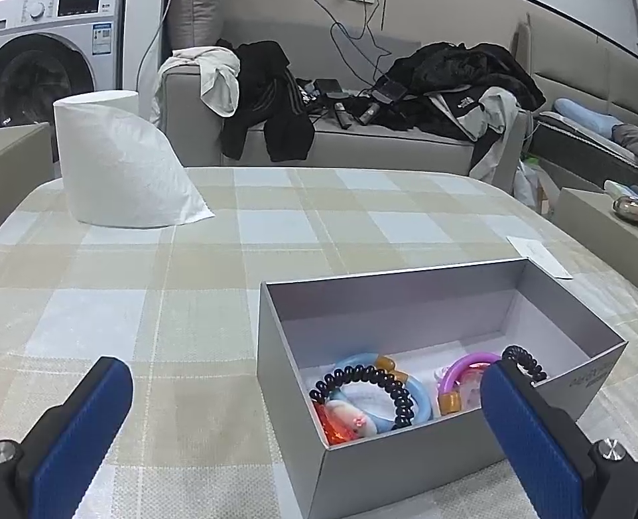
What's the as-the-crow-flies distance from the checked bench at (171, 300) to the paper roll at (118, 162)?
Options: 343 millimeters | 742 millimeters | 158 millimeters
158 millimeters
What distance separates the grey box at (442, 433) from the camera?
Options: 47 millimeters | 236 millimeters | 80 millimeters | 138 millimeters
138 millimeters
Tell me how far into the scene the checked bench at (171, 300) sits, measured from the camera.
Options: 174 millimeters | 274 millimeters | 431 millimeters
274 millimeters
Given 500 millimeters, is the spot at (156, 290) nearer the camera than that?
Options: Yes | No
Yes
